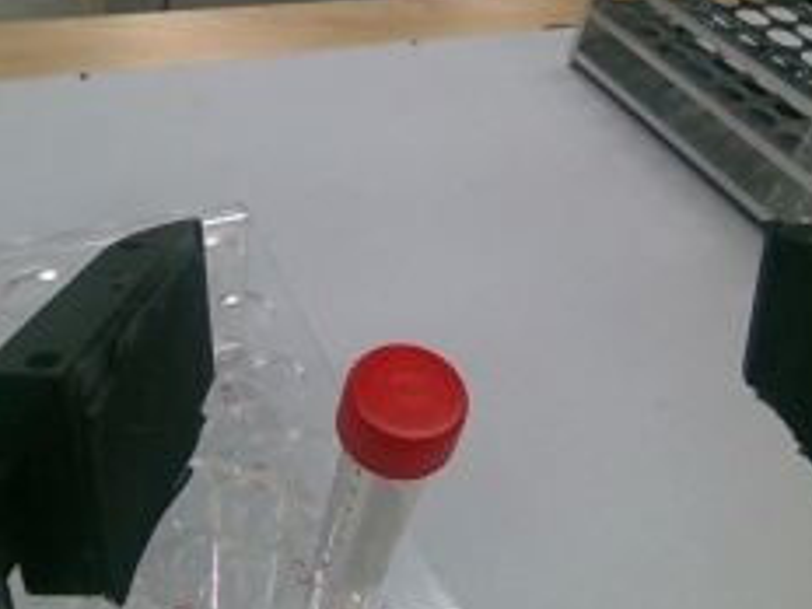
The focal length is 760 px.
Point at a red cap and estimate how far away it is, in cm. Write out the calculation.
Pixel: (404, 400)
Edge pixels: (380, 475), (422, 349)
Span in pixels = √((422 − 380)² + (475 − 349)²) = 133 px
Actual span ≈ 2.2 cm
Distance from the camera = focal length × actual span / span in pixels = 760 × 2.2 / 133 = 12.6 cm
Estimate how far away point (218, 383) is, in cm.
19.1
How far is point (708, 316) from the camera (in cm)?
34.1
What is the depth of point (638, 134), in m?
0.444
